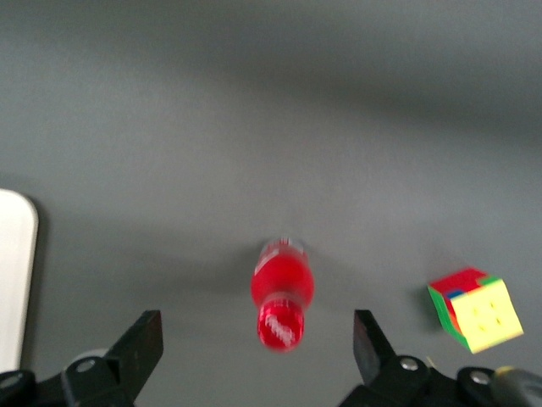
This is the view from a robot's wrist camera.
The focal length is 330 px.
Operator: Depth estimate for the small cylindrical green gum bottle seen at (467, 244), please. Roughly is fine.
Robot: I'd need a view that shows the small cylindrical green gum bottle, and this one doesn't.
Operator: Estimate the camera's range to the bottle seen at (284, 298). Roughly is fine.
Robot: 0.21 metres.
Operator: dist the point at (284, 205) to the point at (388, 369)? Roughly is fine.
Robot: 0.29 metres.
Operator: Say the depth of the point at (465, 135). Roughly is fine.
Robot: 0.37 metres.
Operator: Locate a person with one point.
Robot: I'd need a view that shows the person, and this one doesn't.
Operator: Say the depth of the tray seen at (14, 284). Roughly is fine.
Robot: 0.38 metres.
